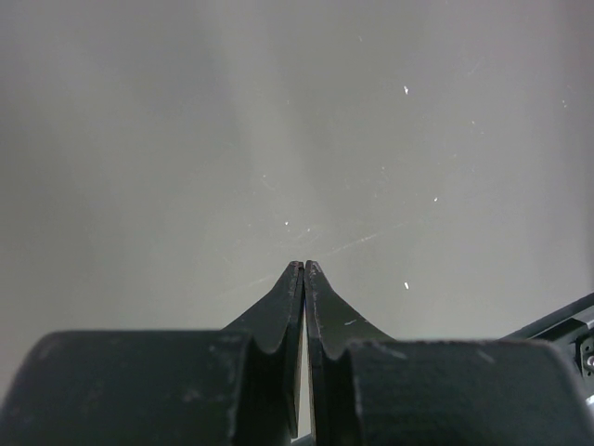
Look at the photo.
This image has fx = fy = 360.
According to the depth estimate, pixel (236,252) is 31.0 cm from the camera.
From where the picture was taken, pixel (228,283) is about 31.5 cm away.
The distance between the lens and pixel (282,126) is 29.4 cm.
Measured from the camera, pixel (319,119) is 30.1 cm away.
